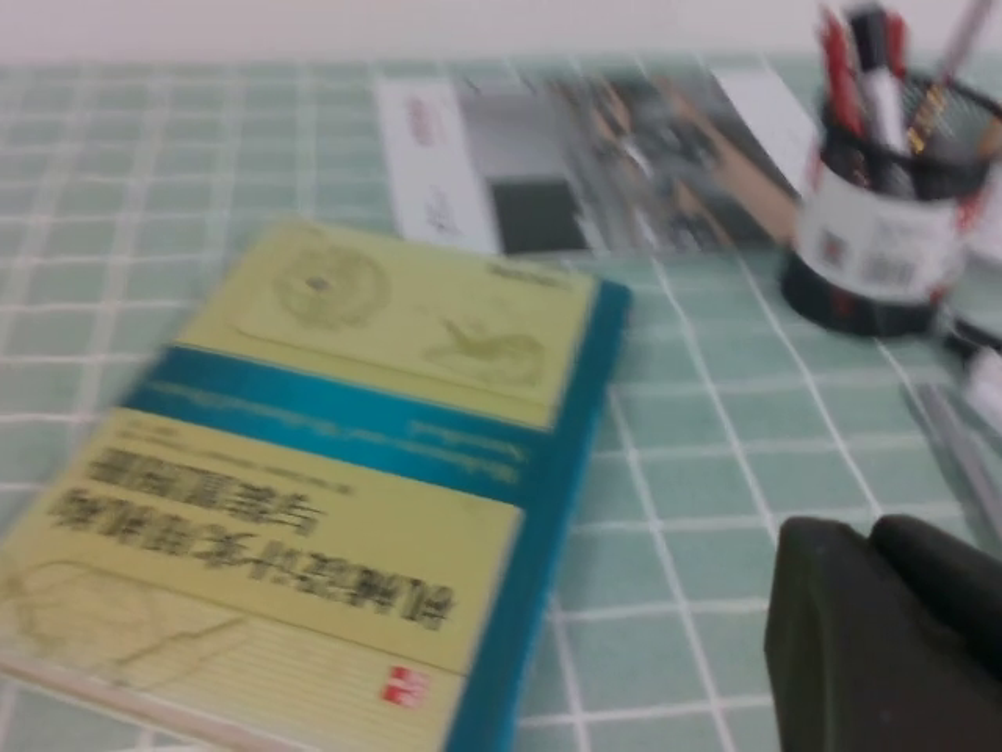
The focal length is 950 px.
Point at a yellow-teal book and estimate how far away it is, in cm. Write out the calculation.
Location: (337, 472)
Edge pixels: (101, 424), (558, 551)
Apparent size = √((558 - 101)² + (551 - 424)²) = 474 px
True size ≈ 20.5 cm
Depth = focal length × true size / apparent size = 950 × 20.5 / 474 = 41.1 cm
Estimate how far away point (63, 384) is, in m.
0.47
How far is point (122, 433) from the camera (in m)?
0.41
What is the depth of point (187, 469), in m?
0.40
